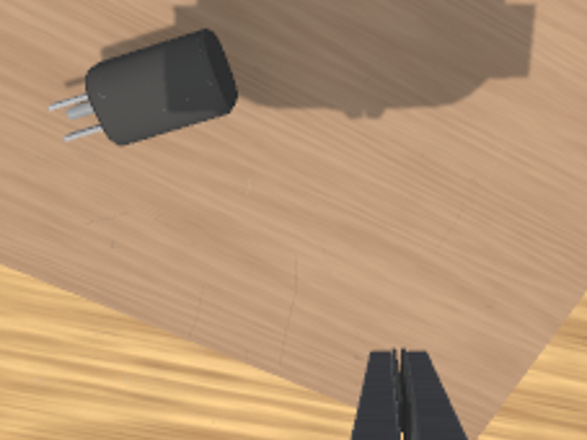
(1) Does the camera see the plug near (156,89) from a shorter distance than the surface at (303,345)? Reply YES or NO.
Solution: YES.
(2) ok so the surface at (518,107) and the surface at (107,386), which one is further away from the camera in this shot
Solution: The surface at (107,386).
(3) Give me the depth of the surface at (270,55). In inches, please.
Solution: 10.8 in.
